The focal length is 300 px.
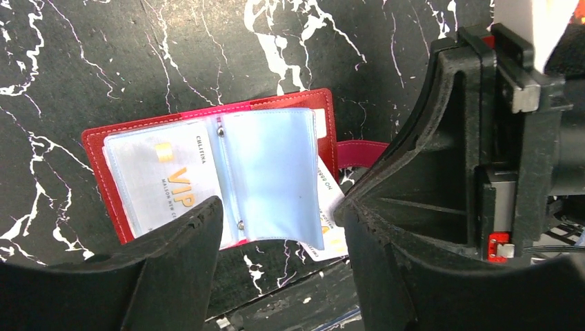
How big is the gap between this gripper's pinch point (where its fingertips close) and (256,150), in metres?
0.05

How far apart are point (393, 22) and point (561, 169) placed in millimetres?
144

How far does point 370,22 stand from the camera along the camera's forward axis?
8.11 inches

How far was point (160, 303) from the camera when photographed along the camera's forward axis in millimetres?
78

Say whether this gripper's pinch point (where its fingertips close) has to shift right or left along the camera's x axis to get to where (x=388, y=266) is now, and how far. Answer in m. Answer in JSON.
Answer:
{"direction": "right", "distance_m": 0.032}

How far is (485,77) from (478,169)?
0.134ft

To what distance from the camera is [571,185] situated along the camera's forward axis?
0.12 meters

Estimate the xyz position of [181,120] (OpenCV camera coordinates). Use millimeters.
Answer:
(-65, -30, 183)

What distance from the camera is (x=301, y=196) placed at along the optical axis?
0.19 meters

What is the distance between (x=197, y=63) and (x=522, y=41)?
160mm

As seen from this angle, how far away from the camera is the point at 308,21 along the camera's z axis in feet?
0.64

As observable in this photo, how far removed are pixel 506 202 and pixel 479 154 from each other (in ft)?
0.08

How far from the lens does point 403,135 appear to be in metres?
0.16

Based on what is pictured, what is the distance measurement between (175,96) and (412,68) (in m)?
0.17

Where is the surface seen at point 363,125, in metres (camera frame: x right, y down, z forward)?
(0.059, -0.033, 0.230)

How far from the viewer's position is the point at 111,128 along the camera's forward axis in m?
0.18

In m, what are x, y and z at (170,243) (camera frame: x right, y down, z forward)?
(-0.034, 0.022, 0.087)

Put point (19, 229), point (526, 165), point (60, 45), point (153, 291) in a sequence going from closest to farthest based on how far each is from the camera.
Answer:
point (153, 291), point (526, 165), point (60, 45), point (19, 229)

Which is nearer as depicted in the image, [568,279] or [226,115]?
[568,279]

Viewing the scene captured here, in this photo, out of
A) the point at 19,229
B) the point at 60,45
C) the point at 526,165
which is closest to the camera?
the point at 526,165

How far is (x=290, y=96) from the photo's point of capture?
0.668 ft

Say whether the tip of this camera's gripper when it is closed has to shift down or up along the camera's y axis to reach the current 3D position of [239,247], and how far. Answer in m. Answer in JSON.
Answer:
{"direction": "down", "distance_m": 0.043}

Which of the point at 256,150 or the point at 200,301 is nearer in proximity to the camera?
the point at 200,301

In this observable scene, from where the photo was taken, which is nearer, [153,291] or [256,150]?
[153,291]

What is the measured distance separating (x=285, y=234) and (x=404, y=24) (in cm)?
17.2

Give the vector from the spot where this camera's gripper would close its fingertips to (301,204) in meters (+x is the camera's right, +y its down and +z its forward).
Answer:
(0.011, 0.005, 0.039)

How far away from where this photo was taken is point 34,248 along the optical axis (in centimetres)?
18.7
